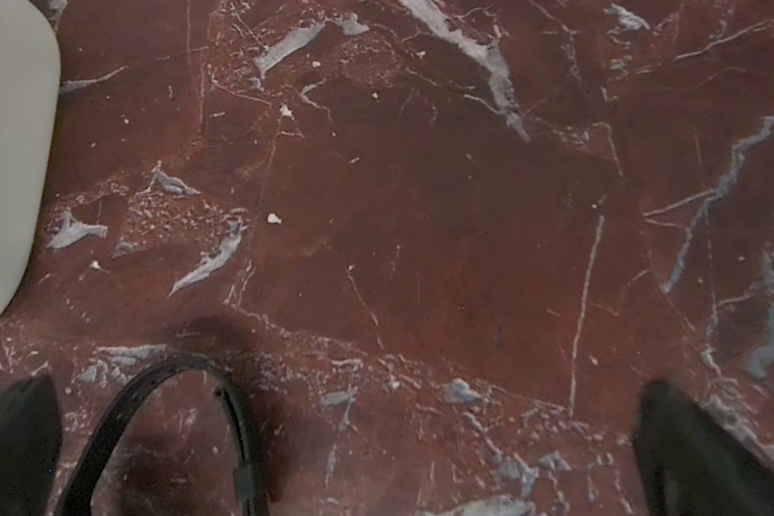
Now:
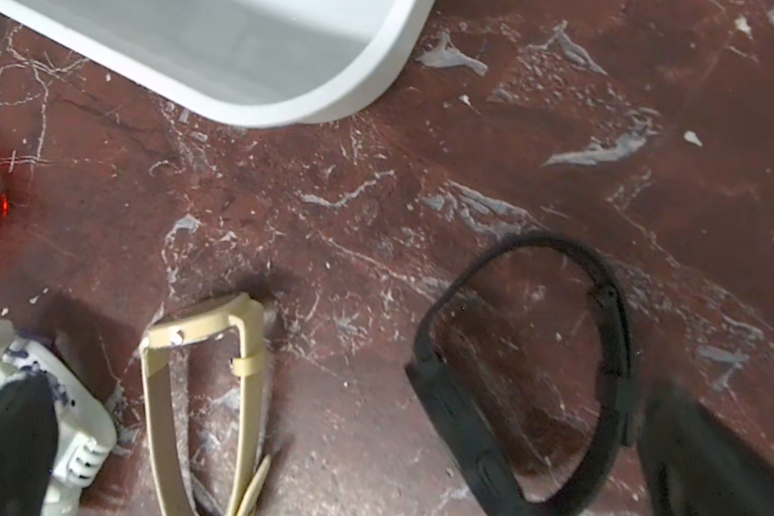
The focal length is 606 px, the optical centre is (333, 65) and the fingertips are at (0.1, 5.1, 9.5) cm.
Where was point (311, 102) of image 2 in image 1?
out of view
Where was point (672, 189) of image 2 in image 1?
[269, 269]
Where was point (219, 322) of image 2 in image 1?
out of view
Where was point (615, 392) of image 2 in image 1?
[239, 488]
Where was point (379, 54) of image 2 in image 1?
out of view
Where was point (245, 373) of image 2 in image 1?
out of view
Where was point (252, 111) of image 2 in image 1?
out of view
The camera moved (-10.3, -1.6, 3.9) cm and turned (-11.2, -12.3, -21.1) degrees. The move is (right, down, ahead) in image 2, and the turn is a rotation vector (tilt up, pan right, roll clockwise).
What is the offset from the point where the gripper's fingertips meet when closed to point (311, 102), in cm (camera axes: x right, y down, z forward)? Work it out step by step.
In image 1: out of view, so can't triangulate
Depth by eye ≈ 17.3 cm
Right of the camera = (x - centre x) * depth / focal length = (311 - 333) * 17.3 / 606 = -0.6 cm
Down from the camera = (y - centre y) * depth / focal length = (102 - 65) * 17.3 / 606 = 1.1 cm
Offset = (right, down, depth) - fingertips = (-0.6, 1.1, 17.3) - (0.1, 5.1, 9.5) = (-0.7, -4.0, 7.8) cm
Between the fingers? no
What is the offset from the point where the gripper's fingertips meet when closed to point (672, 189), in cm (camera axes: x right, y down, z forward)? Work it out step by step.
In image 1: (269, 269)
Lens distortion: small
With the camera's turn undone = (269, 269) rotated by (11.2, 12.3, 21.1) degrees = (352, 133)
Disparity in x = 352 - 672 = -320 px
Pixels from centre = 352 - 333 = 19 px
Depth = (focal length * move right - pixels from centre * move ahead) / disparity = (606 * (-10.3) - 19 * 3.9) / (-320) = (-6241.8 - 74.1) / (-320) = -6315.9 / (-320) = 19.7 cm
Right of the camera ≈ 11.1 cm
Down from the camera ≈ 3.8 cm
Offset = (right, down, depth) - fingertips = (11.1, 3.8, 19.7) - (0.1, 5.1, 9.5) = (11.0, -1.3, 10.2) cm
Between the fingers? no
